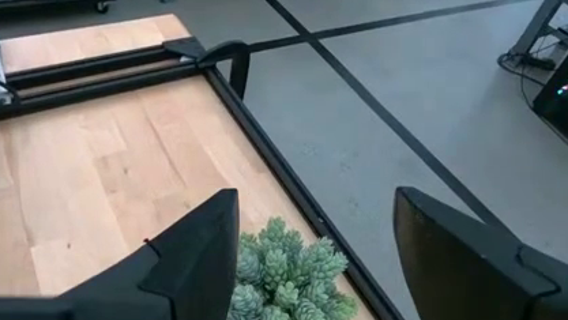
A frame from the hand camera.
Q: Report the point-to-point distance between the spot at (264, 81) and the large green spiky ball near (285, 300). Use centimetres.
A: 177.5
Q: Report the point-to-point distance between the spot at (40, 206) and the spot at (391, 233). Use centimetres.
A: 130.0
Q: Report the point-to-point distance between the spot at (465, 301) and the spot at (281, 290). Use centimetres.
A: 29.3
Q: Report the point-to-point distance between the spot at (327, 71) and the spot at (14, 196). Use centimetres.
A: 183.7
Q: Depth reading at the large green spiky ball near (285, 300), in centimetres?
A: 35.3
